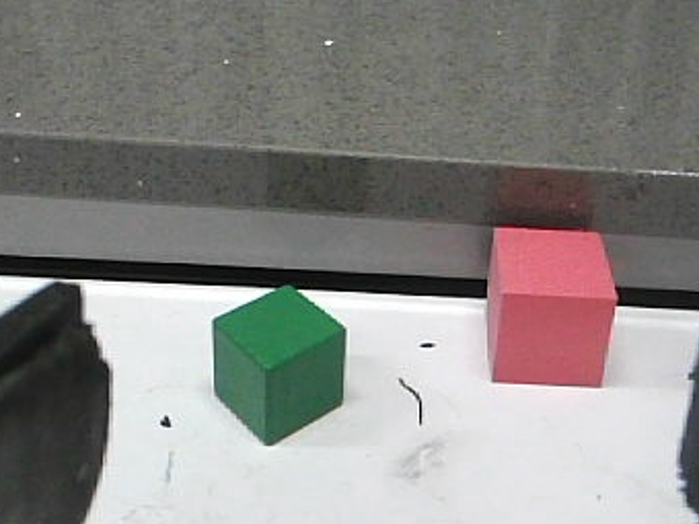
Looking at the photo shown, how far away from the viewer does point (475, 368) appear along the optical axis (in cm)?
56.4

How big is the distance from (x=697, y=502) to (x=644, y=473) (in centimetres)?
41.6

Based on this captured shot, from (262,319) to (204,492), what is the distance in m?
0.084

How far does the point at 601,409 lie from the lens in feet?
1.775

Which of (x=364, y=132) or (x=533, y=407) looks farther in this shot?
(x=364, y=132)

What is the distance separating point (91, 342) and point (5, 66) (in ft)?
1.890

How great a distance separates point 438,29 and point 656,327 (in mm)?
265

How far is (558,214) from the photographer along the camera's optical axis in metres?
0.577

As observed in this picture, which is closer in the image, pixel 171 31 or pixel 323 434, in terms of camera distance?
pixel 323 434

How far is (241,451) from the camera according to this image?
0.513m

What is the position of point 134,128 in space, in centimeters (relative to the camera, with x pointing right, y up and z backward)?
(-12.2, 7.6, -57.8)

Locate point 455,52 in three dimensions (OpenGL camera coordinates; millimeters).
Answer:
(73, 144, -681)

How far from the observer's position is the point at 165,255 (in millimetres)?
617

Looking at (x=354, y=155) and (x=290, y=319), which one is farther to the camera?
(x=354, y=155)

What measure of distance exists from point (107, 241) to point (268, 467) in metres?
0.186

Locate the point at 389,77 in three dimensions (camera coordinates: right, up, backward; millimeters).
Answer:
(26, 119, -644)

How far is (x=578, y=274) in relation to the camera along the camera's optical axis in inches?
21.04

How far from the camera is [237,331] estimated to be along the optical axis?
0.509m

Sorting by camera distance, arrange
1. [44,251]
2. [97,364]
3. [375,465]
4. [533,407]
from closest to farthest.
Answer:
1. [97,364]
2. [375,465]
3. [533,407]
4. [44,251]

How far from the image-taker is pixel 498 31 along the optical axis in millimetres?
715

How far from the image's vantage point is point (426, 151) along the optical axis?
56.9 cm

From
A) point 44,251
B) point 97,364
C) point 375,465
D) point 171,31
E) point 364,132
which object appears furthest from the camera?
point 171,31

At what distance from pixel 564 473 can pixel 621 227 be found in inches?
5.98
